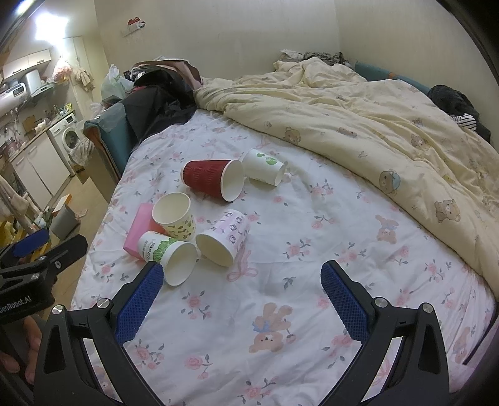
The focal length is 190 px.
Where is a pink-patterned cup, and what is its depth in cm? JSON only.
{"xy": [225, 237], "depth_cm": 26.8}
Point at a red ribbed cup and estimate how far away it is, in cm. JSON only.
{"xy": [212, 183], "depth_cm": 36.7}
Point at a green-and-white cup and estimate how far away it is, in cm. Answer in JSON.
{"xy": [168, 254], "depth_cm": 24.6}
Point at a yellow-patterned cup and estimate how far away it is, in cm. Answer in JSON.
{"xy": [175, 215], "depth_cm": 30.3}
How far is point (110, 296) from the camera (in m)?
0.26
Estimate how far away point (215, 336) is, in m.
0.22
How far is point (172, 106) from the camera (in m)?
0.96
